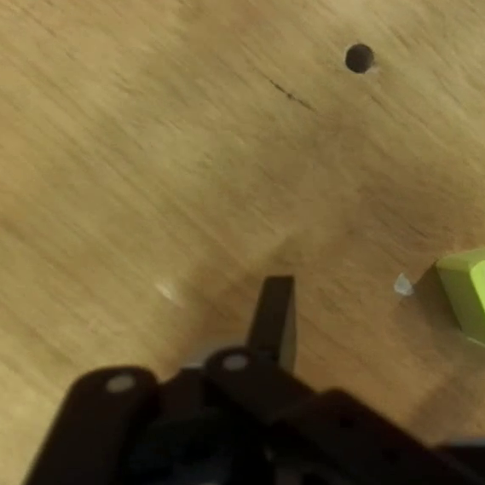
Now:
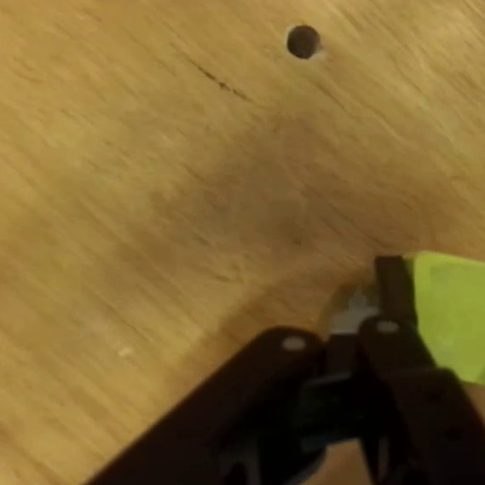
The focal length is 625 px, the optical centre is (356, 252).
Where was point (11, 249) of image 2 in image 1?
[112, 237]
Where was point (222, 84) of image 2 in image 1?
[289, 95]
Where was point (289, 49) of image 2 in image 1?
[347, 64]
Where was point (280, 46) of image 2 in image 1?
[340, 62]
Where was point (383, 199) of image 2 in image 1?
[426, 196]
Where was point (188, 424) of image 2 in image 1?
on the gripper
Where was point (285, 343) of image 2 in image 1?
on the gripper
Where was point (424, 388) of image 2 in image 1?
on the gripper
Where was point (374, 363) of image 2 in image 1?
on the gripper
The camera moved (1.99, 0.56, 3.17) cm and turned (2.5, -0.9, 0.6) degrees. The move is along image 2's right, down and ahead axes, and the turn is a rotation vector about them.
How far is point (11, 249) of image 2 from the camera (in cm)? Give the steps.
In image 1: (112, 237)
Lens distortion: small
Without the rotation = (112, 237) rotated by (-2.5, 0.9, -0.6) degrees = (123, 267)
Shift in x = 123 − 11 = 112 px
Pixels from centre = 123 − 356 = -233 px
Depth = (focal length × move right − pixels from centre × move ahead) / shift = (625 × 1.99 − (-233) × 3.17) / 112 = (1243.75 − (-738.61)) / 112 = 1982.36 / 112 = 17.7 cm
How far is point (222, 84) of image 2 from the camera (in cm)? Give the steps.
In image 1: (289, 95)
Lens distortion: small
Without the rotation = (289, 95) rotated by (-2.5, 0.9, -0.6) degrees = (298, 125)
Shift in x = 298 − 222 = 76 px
Pixels from centre = 298 − 356 = -58 px
Depth = (focal length × move right − pixels from centre × move ahead) / shift = (625 × 1.99 − (-58) × 3.17) / 76 = (1243.75 − (-183.86)) / 76 = 1427.61 / 76 = 18.8 cm
